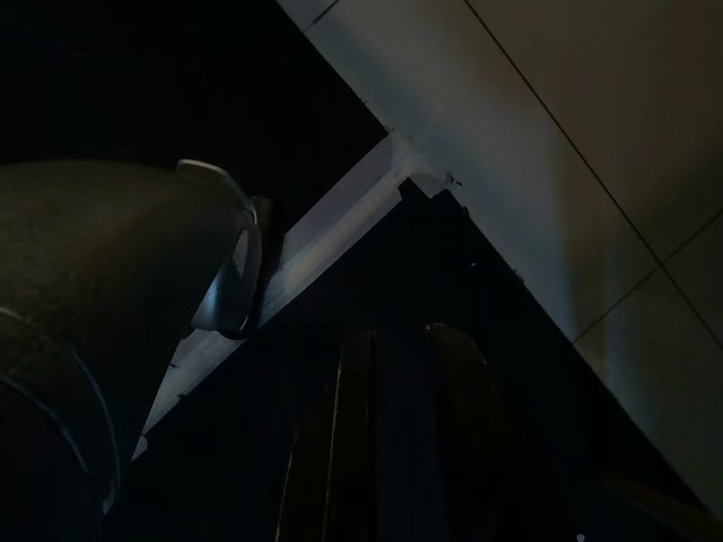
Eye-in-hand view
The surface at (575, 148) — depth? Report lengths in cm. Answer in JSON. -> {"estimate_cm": 65.1}
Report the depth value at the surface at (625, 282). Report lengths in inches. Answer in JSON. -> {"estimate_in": 27.4}
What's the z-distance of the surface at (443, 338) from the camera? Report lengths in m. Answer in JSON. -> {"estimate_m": 0.092}
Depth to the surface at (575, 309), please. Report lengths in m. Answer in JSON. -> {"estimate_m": 0.687}
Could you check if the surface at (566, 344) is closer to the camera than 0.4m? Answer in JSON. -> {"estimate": false}
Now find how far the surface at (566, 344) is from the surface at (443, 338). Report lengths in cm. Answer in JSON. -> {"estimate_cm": 67.9}
